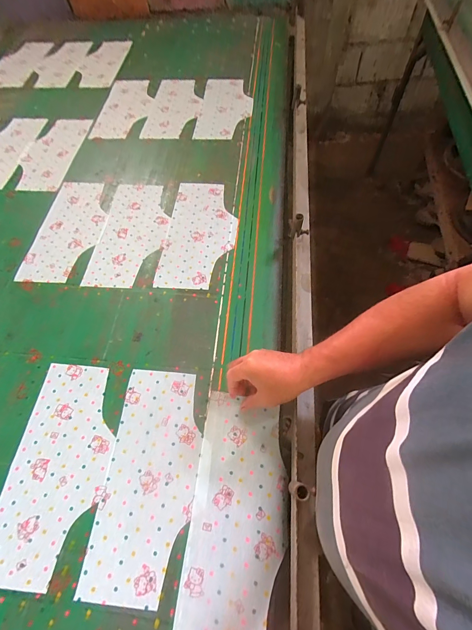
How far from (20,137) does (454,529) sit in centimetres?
135.2

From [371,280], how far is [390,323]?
4.824 feet

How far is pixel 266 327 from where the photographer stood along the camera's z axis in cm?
60.2

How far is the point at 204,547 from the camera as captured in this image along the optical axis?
437mm

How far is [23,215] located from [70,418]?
57.9 cm

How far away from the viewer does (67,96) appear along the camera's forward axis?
1.052 metres

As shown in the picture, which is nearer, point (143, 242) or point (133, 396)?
point (133, 396)

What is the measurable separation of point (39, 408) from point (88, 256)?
35.1cm

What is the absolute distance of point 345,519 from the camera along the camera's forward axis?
0.322 metres

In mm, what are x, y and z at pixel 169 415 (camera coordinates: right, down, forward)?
(-117, 176, 527)

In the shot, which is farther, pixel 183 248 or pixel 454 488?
pixel 183 248

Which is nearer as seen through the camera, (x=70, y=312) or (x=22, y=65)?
(x=70, y=312)

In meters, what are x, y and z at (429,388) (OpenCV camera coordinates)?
(0.180, 0.069, 0.281)

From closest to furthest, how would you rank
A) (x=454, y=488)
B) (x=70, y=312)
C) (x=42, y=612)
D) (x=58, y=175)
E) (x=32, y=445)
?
(x=454, y=488) → (x=42, y=612) → (x=32, y=445) → (x=70, y=312) → (x=58, y=175)

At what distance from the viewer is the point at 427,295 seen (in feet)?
1.277

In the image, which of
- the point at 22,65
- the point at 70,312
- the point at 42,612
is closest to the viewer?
the point at 42,612

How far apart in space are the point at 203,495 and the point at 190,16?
2.393 meters

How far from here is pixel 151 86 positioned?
1.057 meters

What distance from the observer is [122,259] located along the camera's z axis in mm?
700

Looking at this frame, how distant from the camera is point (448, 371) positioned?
0.273 meters

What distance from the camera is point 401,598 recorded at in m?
0.246

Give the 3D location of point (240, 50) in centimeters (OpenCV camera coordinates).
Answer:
(1.9, -103.1, 117.2)

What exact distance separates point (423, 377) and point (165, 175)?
79.6 centimetres
